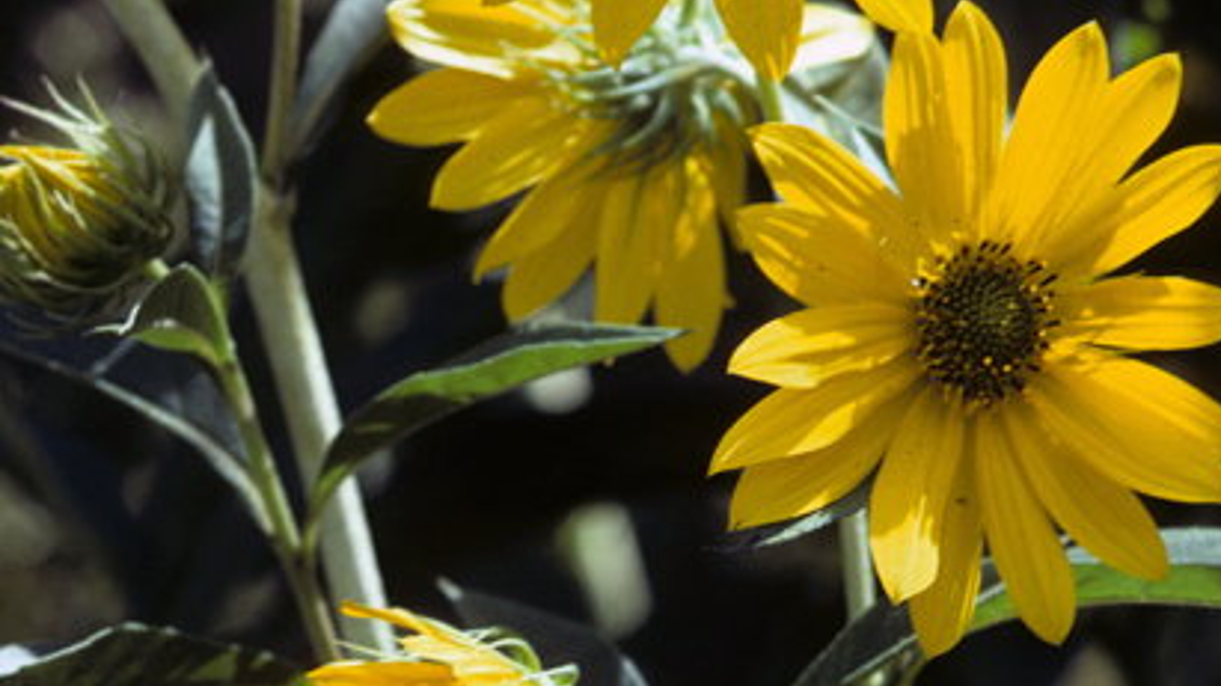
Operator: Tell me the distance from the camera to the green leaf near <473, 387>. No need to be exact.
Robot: 30 cm.
